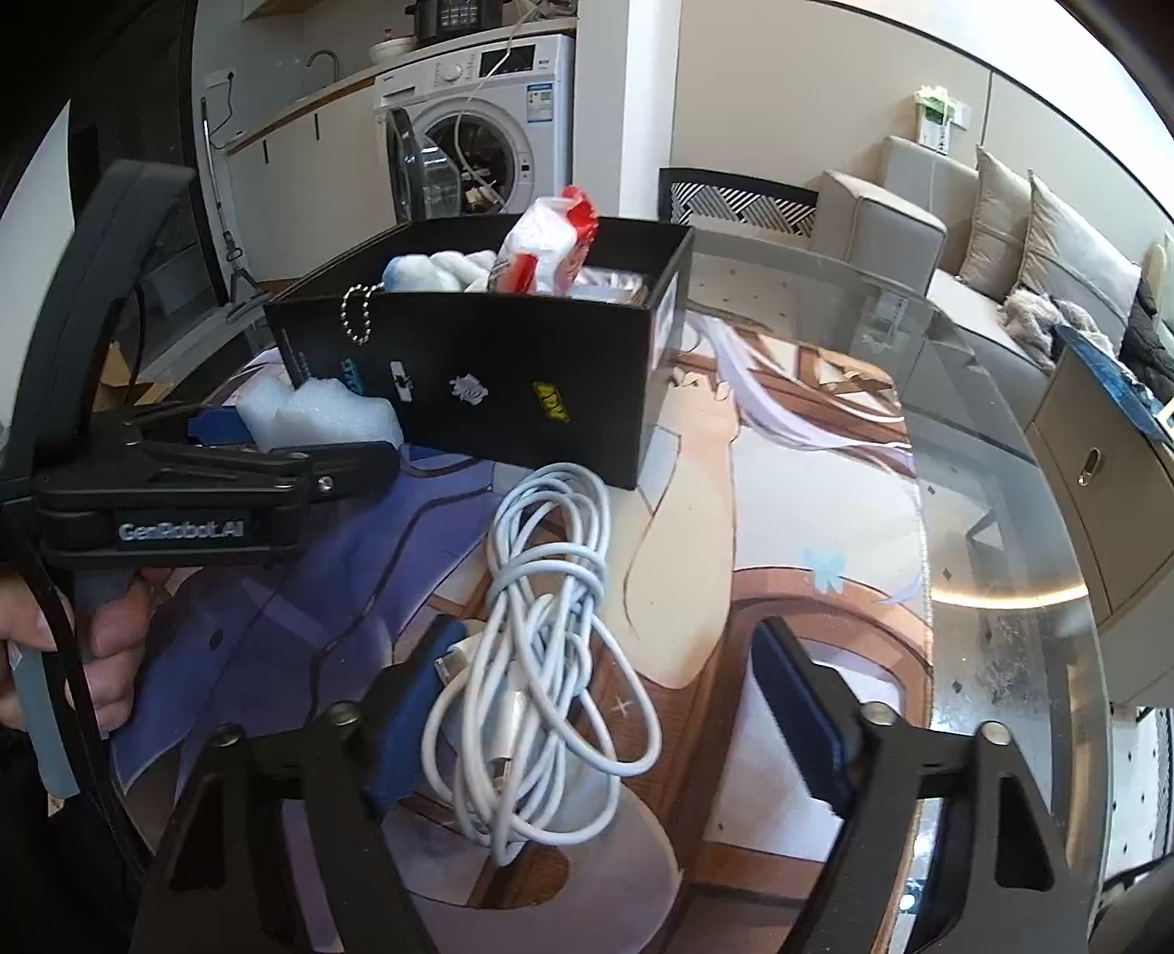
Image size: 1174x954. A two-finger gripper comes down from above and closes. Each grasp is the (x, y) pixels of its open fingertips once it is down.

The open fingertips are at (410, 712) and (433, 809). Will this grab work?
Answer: No

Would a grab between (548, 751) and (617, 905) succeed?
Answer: No

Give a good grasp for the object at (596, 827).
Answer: [[508, 762], [631, 896]]

